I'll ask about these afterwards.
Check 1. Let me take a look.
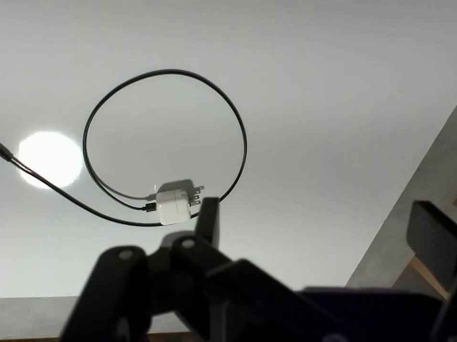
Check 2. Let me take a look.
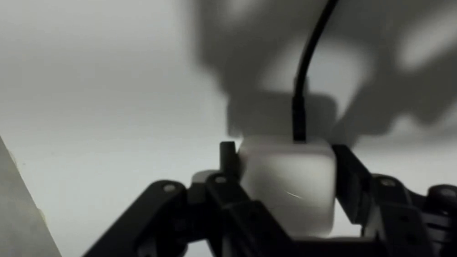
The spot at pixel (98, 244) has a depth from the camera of 9.0 cm.
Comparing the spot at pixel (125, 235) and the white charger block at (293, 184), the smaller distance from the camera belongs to the spot at pixel (125, 235).
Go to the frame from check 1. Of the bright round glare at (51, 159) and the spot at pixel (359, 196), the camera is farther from the spot at pixel (359, 196).
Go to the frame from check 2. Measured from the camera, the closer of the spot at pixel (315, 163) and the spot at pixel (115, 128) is the spot at pixel (315, 163).
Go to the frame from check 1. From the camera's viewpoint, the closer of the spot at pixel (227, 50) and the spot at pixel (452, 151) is the spot at pixel (227, 50).
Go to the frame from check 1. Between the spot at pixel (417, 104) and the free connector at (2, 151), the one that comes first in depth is the free connector at (2, 151).
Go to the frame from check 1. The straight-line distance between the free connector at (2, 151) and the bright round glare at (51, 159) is 5.0 cm.
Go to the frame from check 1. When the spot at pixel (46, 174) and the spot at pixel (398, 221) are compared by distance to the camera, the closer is the spot at pixel (46, 174).
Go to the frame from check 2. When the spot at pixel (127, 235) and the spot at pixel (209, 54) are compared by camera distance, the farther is the spot at pixel (209, 54).
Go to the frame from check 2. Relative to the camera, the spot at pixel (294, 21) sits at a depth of 14.7 cm.
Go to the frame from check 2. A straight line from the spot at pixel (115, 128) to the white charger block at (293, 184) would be 11.1 cm long.
